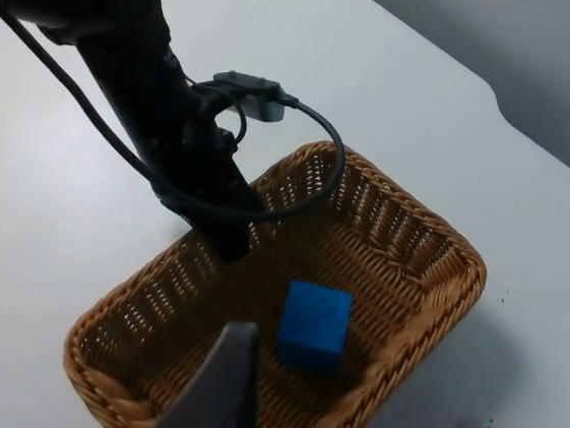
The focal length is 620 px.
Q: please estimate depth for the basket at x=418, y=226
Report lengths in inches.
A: 20.6 inches.
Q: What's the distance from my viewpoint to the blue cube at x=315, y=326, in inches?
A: 18.2 inches.
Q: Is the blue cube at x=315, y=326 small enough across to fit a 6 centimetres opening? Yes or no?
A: Yes.
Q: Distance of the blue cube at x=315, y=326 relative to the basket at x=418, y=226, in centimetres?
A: 13.1 centimetres.
